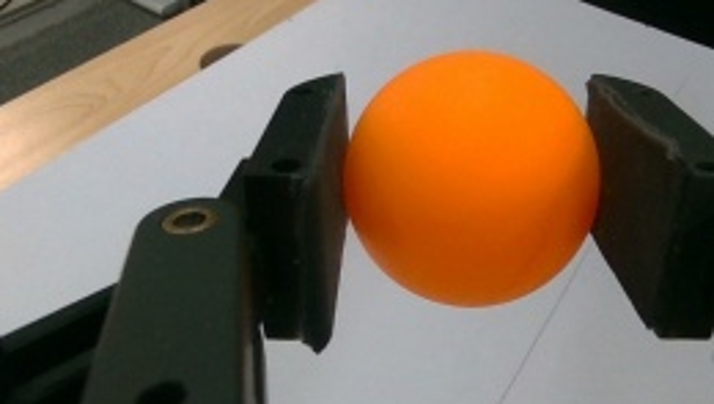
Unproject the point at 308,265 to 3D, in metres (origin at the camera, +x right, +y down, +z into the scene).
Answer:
(-0.006, 0.009, 0.083)

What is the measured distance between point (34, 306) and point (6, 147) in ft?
0.534

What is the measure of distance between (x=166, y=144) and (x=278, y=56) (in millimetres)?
119

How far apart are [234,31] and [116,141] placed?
0.580 feet

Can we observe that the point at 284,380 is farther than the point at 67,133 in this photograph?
No

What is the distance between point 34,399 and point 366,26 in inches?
18.18

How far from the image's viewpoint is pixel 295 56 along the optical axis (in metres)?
0.466

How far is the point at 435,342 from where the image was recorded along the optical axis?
0.299 metres

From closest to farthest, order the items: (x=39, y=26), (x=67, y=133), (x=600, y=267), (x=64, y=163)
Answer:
(x=600, y=267) < (x=64, y=163) < (x=67, y=133) < (x=39, y=26)

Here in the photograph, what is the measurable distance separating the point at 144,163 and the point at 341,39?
18.7 cm

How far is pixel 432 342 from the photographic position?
0.300 m

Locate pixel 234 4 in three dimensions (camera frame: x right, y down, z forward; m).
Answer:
(-0.111, -0.183, 0.559)

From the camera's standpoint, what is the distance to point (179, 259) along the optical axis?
7.1 centimetres

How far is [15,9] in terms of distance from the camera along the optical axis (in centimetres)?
180.9

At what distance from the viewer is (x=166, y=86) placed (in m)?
0.477

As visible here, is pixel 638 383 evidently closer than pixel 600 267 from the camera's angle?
Yes

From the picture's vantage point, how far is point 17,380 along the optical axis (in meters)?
0.072

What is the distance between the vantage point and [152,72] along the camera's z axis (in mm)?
487

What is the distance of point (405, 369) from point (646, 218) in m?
0.222

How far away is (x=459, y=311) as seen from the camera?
311mm

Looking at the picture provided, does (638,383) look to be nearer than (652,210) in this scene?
No

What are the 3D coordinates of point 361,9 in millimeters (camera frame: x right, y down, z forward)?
(5, -168, 515)

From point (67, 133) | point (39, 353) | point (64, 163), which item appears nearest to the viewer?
point (39, 353)
